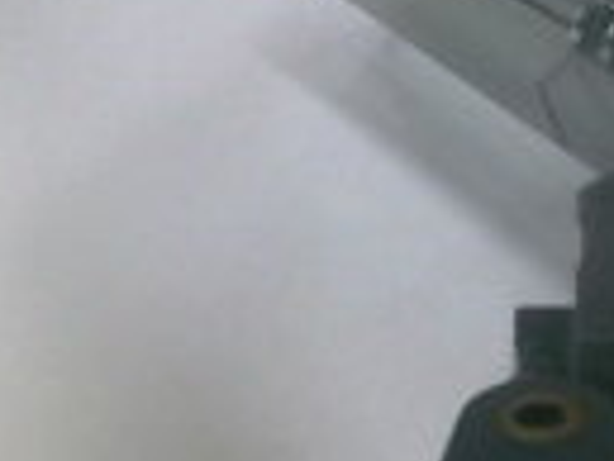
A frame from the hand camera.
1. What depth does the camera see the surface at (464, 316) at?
14.5 centimetres.
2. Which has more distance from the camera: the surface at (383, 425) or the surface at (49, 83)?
The surface at (49, 83), by depth.
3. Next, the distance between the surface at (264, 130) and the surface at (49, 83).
Roughly 5.6 centimetres in a straight line.
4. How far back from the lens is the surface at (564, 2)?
It's roughly 9.1 centimetres from the lens.
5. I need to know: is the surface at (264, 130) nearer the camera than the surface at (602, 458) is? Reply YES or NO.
NO
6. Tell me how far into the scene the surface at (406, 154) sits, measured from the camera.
16.7 centimetres from the camera.
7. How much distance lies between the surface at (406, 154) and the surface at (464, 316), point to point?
3.3 centimetres or so.
